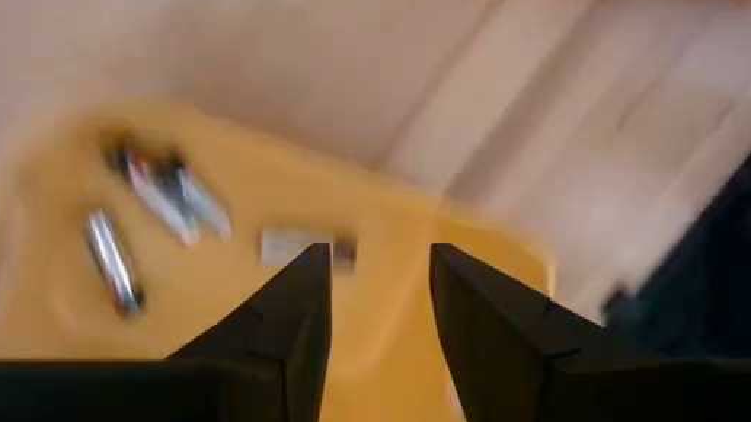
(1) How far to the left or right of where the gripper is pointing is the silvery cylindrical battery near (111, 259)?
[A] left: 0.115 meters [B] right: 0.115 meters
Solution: [A]
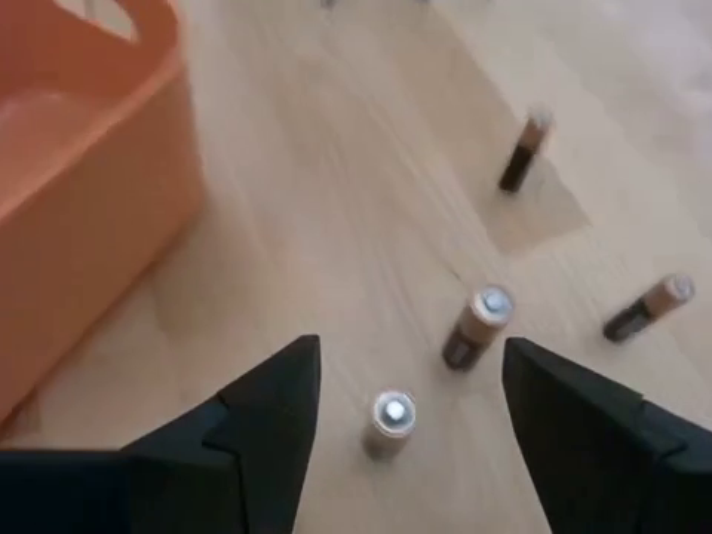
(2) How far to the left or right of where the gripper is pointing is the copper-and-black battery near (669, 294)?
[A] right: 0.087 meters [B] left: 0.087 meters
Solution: [A]
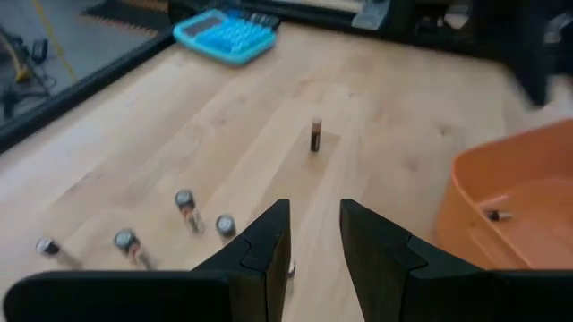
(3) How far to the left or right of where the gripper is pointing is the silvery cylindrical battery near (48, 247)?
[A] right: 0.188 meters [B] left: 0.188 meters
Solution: [B]
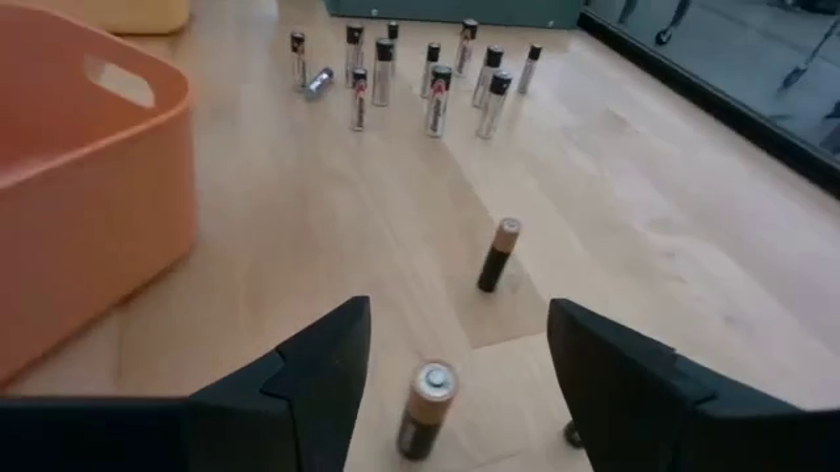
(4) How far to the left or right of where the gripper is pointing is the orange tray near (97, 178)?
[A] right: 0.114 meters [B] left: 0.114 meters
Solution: [B]
